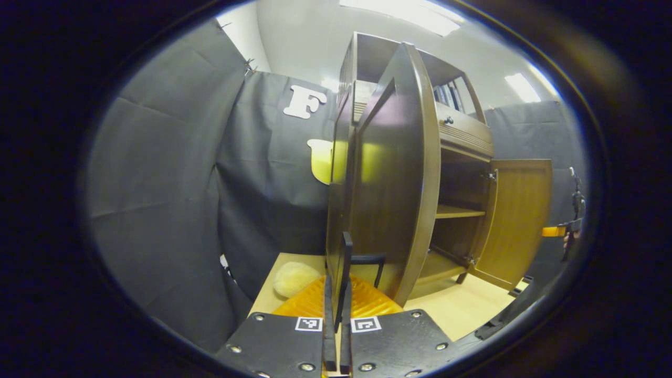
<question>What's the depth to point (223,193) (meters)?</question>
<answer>0.721 metres.</answer>
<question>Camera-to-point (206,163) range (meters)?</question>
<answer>0.577 metres.</answer>
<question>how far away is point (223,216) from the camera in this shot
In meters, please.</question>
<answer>0.730 metres.</answer>
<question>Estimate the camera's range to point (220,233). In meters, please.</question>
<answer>0.726 metres.</answer>
